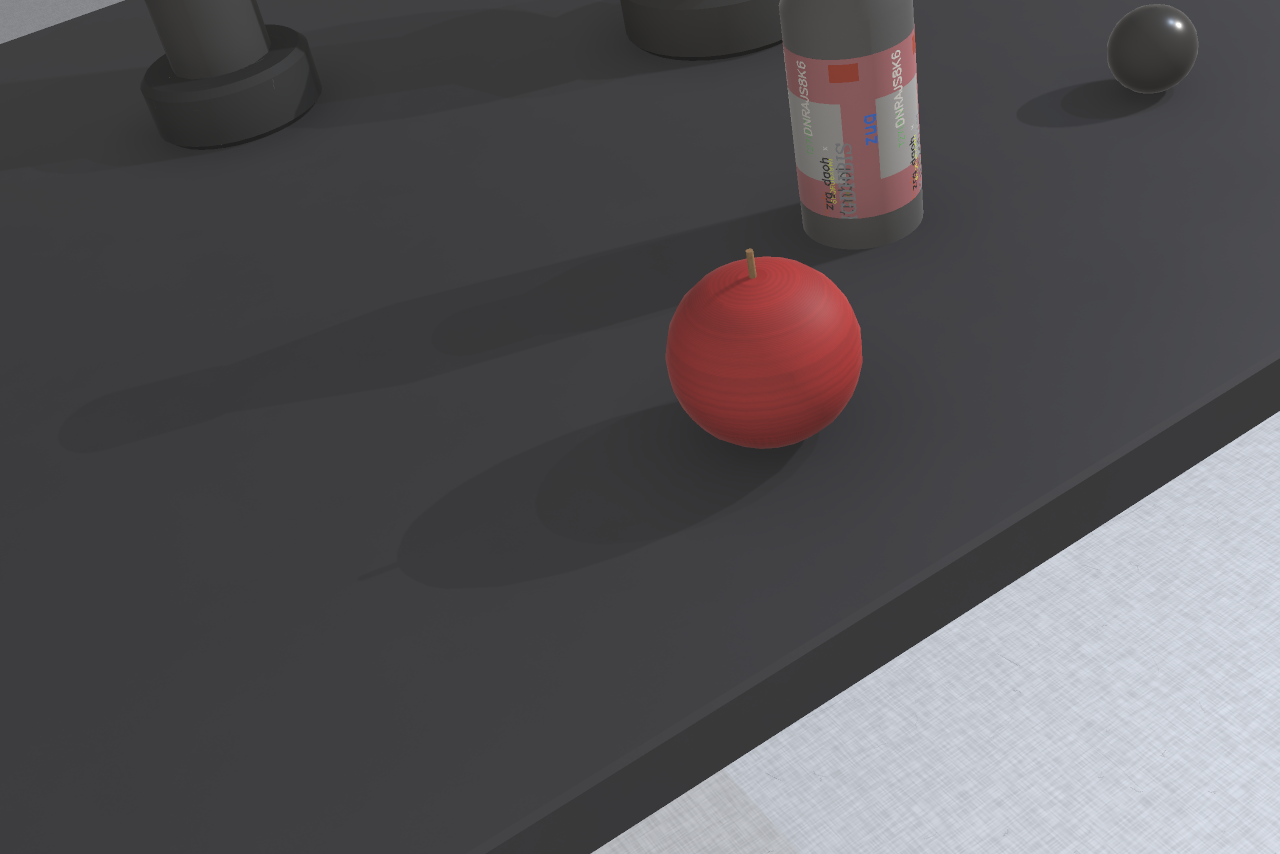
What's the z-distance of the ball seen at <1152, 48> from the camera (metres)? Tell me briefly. The camera is 0.625 m from the ball seen at <1152, 48>.
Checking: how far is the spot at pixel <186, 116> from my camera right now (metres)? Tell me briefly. That's 0.768 m.
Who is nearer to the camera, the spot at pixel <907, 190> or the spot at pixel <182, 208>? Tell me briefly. That would be the spot at pixel <907, 190>.
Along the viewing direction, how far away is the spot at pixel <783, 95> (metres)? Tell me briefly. 0.715 m, roughly.
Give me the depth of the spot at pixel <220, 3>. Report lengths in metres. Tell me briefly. I'd estimate 0.755 m.
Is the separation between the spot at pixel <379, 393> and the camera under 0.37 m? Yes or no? no
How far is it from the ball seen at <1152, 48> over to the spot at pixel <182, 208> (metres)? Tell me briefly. Roughly 0.484 m in a straight line.
